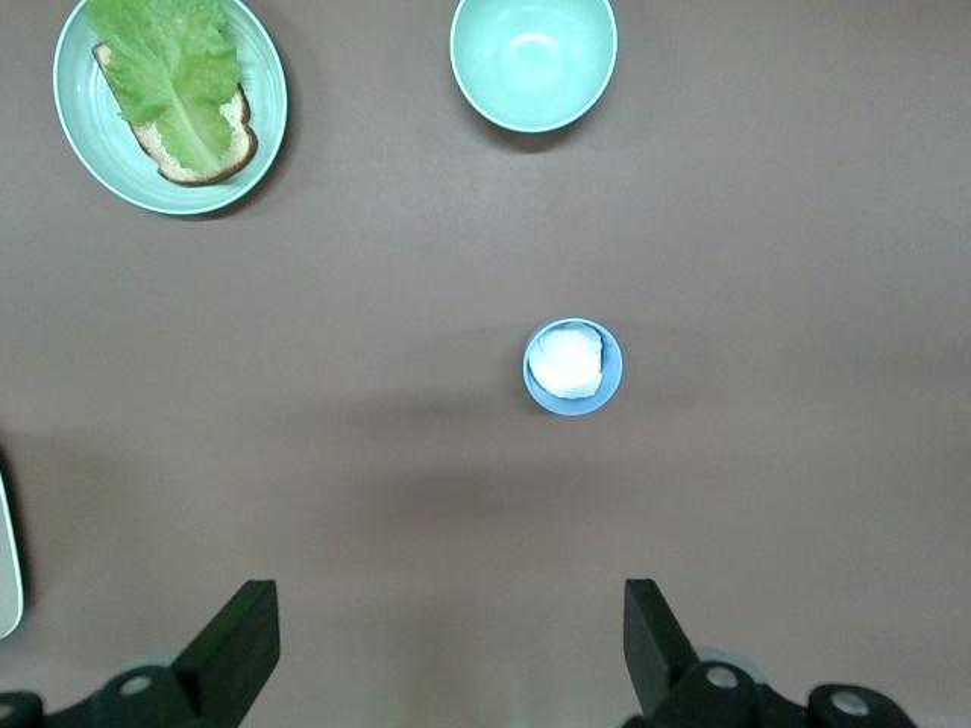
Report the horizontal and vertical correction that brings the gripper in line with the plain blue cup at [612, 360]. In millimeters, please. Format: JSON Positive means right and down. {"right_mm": 115, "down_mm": -41}
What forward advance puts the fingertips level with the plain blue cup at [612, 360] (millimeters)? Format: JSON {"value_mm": 350}
